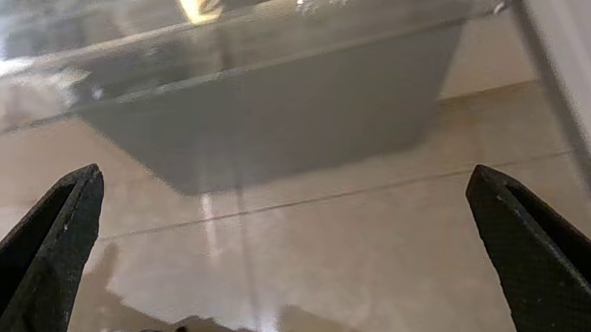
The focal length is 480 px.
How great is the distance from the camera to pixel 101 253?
4.121 feet

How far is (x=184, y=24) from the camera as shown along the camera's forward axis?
13.17 inches

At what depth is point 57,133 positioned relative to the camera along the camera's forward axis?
0.942m

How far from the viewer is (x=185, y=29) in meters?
0.339
